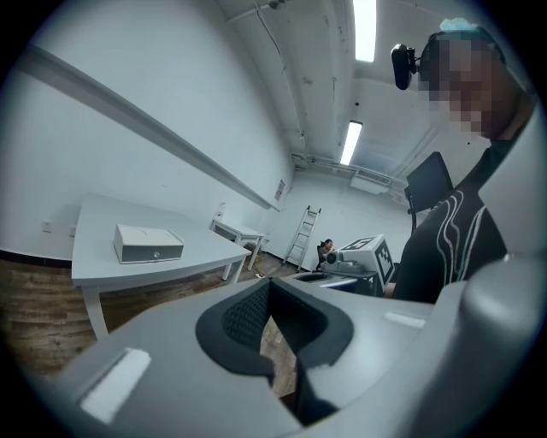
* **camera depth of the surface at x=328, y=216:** 3.65 metres
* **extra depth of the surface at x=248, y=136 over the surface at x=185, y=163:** 0.54 metres
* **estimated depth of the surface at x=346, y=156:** 2.28 metres
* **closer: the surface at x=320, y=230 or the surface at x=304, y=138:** the surface at x=304, y=138
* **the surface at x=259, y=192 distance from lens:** 2.58 metres
